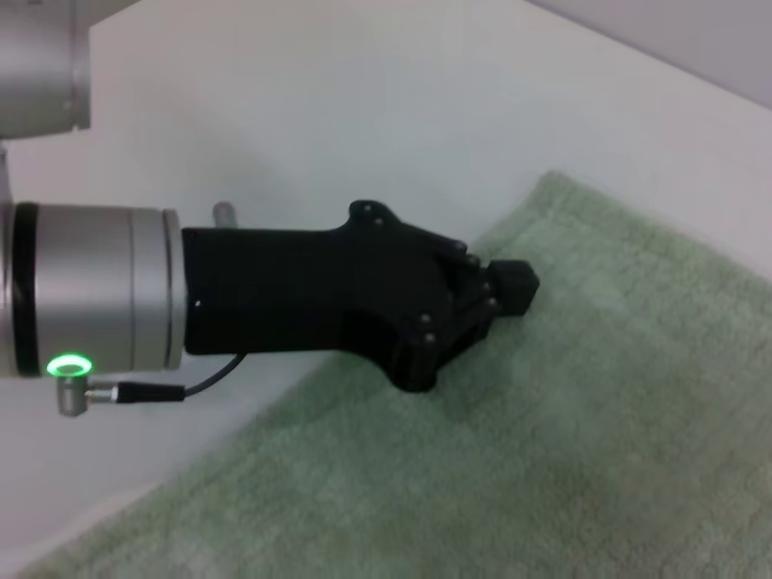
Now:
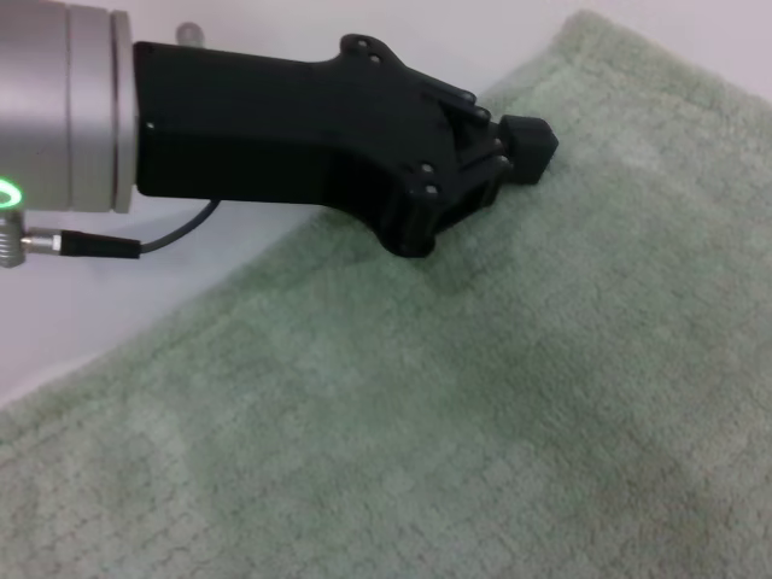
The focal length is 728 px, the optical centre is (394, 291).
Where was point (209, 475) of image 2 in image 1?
out of view
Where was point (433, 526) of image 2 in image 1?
out of view
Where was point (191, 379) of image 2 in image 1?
[224, 513]
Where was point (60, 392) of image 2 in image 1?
[111, 529]
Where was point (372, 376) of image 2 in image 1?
[382, 506]
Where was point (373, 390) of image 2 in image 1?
[384, 518]
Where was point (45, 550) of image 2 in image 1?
out of view
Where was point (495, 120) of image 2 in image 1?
[484, 265]
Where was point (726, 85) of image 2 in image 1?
[678, 234]
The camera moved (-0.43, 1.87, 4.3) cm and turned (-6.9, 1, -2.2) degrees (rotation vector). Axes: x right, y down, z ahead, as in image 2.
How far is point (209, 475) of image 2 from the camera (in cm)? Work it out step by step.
Same point in image 1: out of view, so can't triangulate
Depth ≈ 23.0 cm
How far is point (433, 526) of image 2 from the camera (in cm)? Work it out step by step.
Same point in image 1: out of view, so can't triangulate
Depth ≈ 21.4 cm
